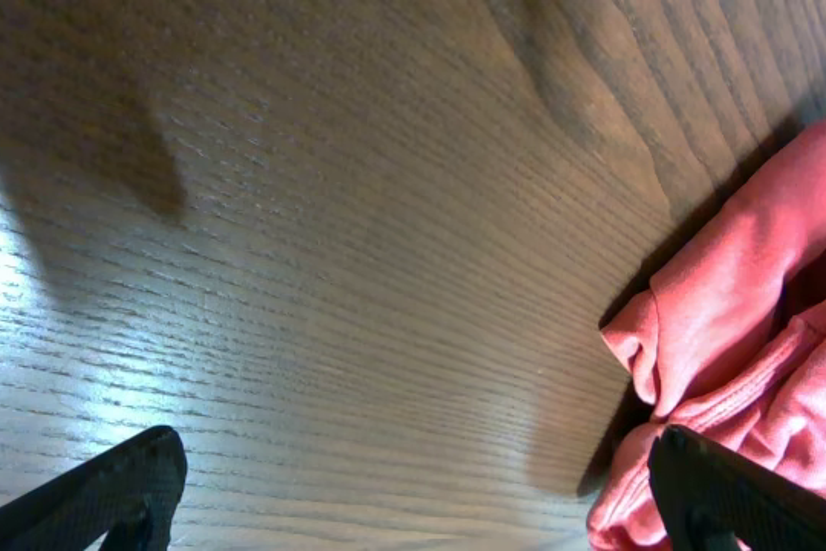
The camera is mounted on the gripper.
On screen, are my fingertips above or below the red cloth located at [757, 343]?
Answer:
below
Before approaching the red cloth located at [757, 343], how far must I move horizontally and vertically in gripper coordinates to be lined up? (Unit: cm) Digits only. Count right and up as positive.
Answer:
15, -5
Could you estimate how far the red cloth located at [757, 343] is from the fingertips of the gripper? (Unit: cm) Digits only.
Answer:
19
